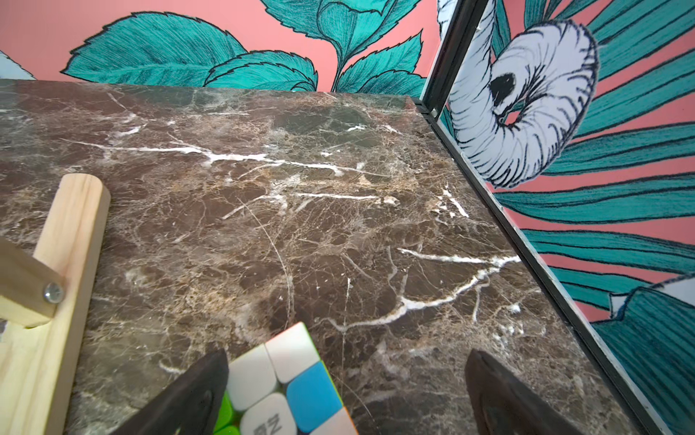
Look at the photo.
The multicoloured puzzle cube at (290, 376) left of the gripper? Yes
